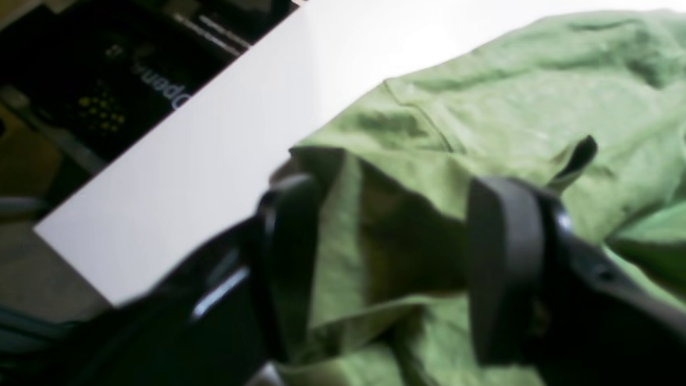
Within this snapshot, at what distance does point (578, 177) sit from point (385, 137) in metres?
0.10

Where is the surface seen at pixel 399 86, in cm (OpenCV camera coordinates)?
(3.4, -6.2, 26.7)

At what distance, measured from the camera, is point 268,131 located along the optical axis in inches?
10.36

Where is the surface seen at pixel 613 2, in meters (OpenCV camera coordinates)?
(0.175, -0.123, 0.280)

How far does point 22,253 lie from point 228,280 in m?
1.25

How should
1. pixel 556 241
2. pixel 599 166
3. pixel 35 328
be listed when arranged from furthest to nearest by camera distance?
pixel 35 328
pixel 599 166
pixel 556 241

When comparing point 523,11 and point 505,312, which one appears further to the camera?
point 523,11

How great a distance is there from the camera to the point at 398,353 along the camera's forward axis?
7.33 inches

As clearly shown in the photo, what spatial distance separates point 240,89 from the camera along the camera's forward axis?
284 mm

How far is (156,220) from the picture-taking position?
24.3 centimetres

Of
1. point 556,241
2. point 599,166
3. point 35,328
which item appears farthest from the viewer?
point 35,328

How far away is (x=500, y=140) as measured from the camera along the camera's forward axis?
9.29 inches

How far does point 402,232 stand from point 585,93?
0.455 ft

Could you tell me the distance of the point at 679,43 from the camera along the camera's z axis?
0.25 meters

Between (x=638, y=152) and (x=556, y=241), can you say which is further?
(x=638, y=152)

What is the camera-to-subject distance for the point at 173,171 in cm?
25.9

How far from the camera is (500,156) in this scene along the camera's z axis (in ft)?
0.75

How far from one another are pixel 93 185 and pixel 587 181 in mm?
261

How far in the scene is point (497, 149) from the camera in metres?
0.23

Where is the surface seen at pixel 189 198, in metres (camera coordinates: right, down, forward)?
(-0.080, 0.004, 0.247)

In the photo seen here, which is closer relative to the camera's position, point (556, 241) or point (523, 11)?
point (556, 241)

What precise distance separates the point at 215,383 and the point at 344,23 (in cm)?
26.7

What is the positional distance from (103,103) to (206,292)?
2.949ft
